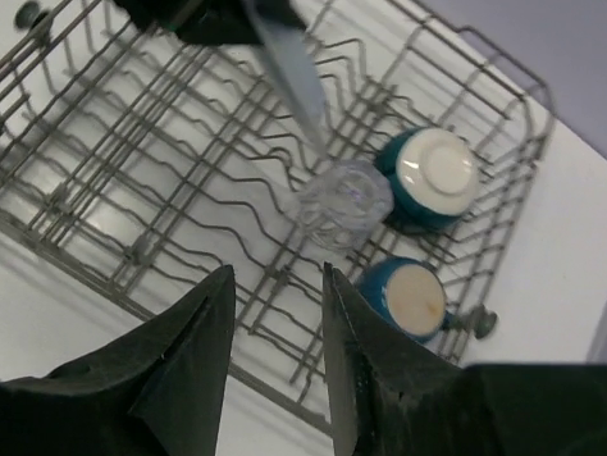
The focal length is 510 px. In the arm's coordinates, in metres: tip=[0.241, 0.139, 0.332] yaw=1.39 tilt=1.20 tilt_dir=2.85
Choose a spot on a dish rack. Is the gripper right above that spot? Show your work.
Dish rack: pixel (140, 159)
Going straight down, the gripper lands at: (190, 343)
Error right in the picture ≈ -0.060 m
Error up in the picture ≈ 0.170 m
Picture right, in the arm's axes = (cos(yaw), sin(yaw)) = (cos(1.39), sin(1.39)) = (0.180, 0.984)
Picture up, in the arm's axes = (-sin(yaw), cos(yaw)) = (-0.984, 0.180)
Move = error right × picture right + error up × picture up = -0.060 × (0.180, 0.984) + 0.170 × (-0.984, 0.180) = (-0.178, -0.028) m
Goal = tip + move = (0.241, 0.139) + (-0.178, -0.028) = (0.063, 0.111) m
Length of the move = √((-0.178)² + (-0.028)²) = 0.180 m
Lined up (within 0.02 m)? 0.180 ≥ 0.02, so no
